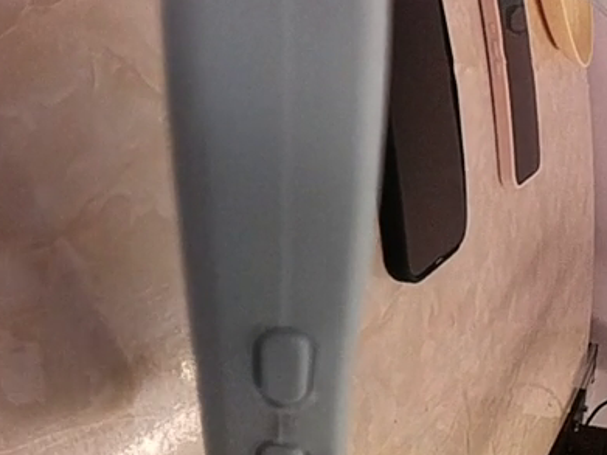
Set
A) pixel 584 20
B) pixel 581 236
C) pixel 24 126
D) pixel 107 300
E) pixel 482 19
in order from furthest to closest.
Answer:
pixel 581 236
pixel 584 20
pixel 482 19
pixel 107 300
pixel 24 126

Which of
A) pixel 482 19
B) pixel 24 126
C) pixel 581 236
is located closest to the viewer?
pixel 24 126

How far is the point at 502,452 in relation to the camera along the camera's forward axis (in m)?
0.45

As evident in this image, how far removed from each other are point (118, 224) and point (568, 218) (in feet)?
1.82

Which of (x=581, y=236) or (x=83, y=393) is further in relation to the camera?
(x=581, y=236)

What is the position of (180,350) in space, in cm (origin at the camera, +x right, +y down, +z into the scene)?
(-3.8, 3.9, 16.6)

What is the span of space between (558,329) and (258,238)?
61.4 centimetres

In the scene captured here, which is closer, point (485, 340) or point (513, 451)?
point (485, 340)

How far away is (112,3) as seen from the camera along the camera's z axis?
0.14 metres

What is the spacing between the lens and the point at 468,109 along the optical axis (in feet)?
1.07

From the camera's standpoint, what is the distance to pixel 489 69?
14.00 inches

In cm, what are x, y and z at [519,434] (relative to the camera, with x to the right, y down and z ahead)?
(21.4, 20.2, 48.7)

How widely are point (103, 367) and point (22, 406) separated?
0.087 ft

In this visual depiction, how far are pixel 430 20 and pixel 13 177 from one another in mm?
214

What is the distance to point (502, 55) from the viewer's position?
34.5cm

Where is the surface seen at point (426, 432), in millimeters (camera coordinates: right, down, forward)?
(76, 124, 313)

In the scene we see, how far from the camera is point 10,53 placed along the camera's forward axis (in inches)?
4.61

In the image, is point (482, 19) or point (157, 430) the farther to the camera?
point (482, 19)

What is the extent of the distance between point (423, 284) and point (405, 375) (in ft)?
0.16

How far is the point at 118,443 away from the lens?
0.15 m

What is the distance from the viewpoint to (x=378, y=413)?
0.26m

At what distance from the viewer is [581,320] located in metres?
0.69

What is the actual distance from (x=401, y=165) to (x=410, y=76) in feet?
0.14
